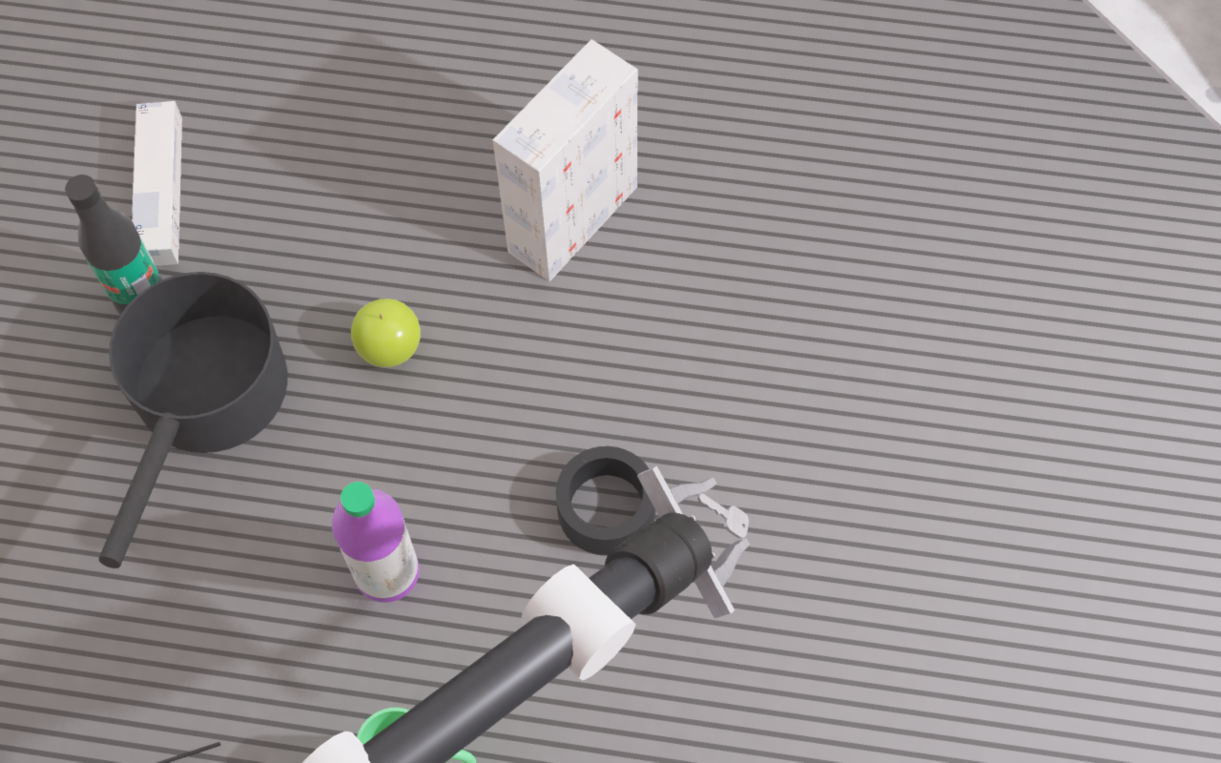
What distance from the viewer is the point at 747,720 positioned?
170.3 centimetres

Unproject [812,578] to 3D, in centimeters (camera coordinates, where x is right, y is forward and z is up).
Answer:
(20.7, 176.5, -20.2)

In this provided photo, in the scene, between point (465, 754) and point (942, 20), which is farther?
point (942, 20)

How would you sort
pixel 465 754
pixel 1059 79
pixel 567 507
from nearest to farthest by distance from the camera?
1. pixel 465 754
2. pixel 567 507
3. pixel 1059 79

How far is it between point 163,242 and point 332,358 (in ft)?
0.76

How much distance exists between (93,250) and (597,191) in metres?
0.53

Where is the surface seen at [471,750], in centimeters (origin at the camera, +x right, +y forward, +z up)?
(-13.6, 169.4, -36.2)

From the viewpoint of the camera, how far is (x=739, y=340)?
1882 mm

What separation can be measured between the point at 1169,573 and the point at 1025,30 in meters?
0.68

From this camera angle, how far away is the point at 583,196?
1848 millimetres

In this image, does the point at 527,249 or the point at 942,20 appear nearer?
the point at 527,249

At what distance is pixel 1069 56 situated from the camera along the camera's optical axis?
6.681ft

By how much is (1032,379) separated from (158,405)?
3.087ft

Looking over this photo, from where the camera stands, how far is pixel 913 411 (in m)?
1.84

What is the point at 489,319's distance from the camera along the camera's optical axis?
1897 mm

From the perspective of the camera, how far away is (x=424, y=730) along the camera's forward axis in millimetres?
1212

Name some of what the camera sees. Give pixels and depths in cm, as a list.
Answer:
- box (569, 159): 175.4 cm

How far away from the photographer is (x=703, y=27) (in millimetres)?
2062
